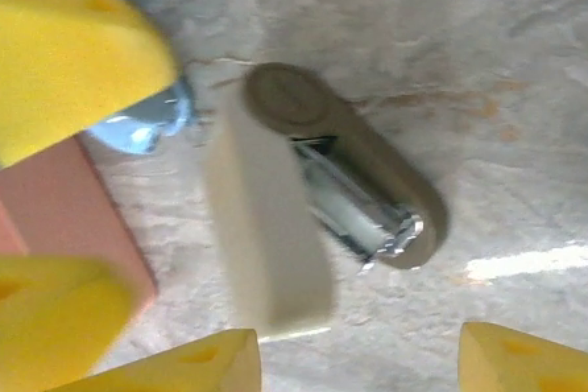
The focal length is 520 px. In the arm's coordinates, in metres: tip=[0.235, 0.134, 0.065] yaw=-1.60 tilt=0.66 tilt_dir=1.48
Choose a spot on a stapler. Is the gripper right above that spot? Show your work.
Stapler: pixel (352, 184)
Going straight down, the gripper lands at: (479, 231)
Offset right in the picture ≈ -0.029 m
Offset up in the picture ≈ 0.010 m
Picture right, in the arm's axes = (cos(yaw), sin(yaw)) = (cos(-1.60), sin(-1.60)) = (-0.029, -1.000)
Picture up, in the arm's axes = (-sin(yaw), cos(yaw)) = (1.000, -0.029)
Move = offset right * picture right + offset up * picture up = -0.029 * (-0.029, -1.000) + 0.010 * (1.000, -0.029) = (0.011, 0.029) m
Target = tip + move = (0.235, 0.134) + (0.011, 0.029) = (0.246, 0.163) m
Distance to move = sqrt(0.011^2 + 0.029^2) = 0.031 m
Lined up (within 0.02 m)? 0.031 >= 0.02, so no
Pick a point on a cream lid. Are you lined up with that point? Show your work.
Cream lid: pixel (266, 227)
Going straight down, the gripper lands at: (479, 231)
Offset right in the picture ≈ -0.025 m
Offset up in the picture ≈ 0.014 m
Picture right, in the arm's axes = (cos(yaw), sin(yaw)) = (cos(-1.60), sin(-1.60)) = (-0.029, -1.000)
Picture up, in the arm's axes = (-sin(yaw), cos(yaw)) = (1.000, -0.029)
Move = offset right * picture right + offset up * picture up = -0.025 * (-0.029, -1.000) + 0.014 * (1.000, -0.029) = (0.015, 0.025) m
Target = tip + move = (0.235, 0.134) + (0.015, 0.025) = (0.250, 0.159) m
Distance to move = sqrt(0.015^2 + 0.025^2) = 0.029 m
Lined up (within 0.02 m)? 0.029 >= 0.02, so no
